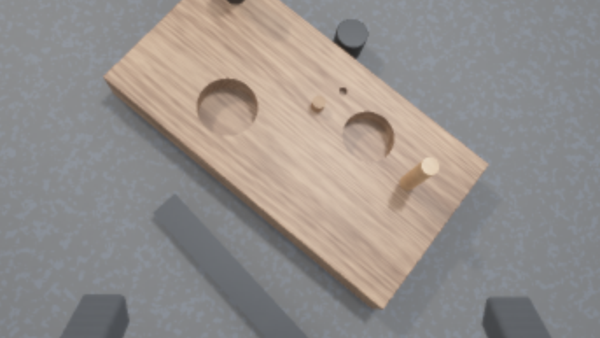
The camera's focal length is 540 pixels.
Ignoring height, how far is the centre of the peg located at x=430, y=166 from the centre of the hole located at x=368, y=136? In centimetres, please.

4

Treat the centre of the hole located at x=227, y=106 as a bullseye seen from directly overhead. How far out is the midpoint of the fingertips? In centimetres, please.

12

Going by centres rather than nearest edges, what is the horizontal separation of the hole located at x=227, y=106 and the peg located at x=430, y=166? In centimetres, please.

12

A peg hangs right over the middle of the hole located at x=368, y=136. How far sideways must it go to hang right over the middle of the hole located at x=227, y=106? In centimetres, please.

9

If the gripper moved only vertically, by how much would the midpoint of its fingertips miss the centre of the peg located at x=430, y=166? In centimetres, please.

11

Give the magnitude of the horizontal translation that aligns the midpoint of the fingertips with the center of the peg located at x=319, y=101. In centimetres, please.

12

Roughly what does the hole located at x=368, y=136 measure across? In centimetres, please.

3

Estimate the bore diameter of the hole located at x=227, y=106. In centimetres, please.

4

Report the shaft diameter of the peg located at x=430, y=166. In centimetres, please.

1

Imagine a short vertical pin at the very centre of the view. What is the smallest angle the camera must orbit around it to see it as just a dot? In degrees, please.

15

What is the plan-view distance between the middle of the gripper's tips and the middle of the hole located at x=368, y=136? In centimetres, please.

12

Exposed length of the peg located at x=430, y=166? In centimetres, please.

4

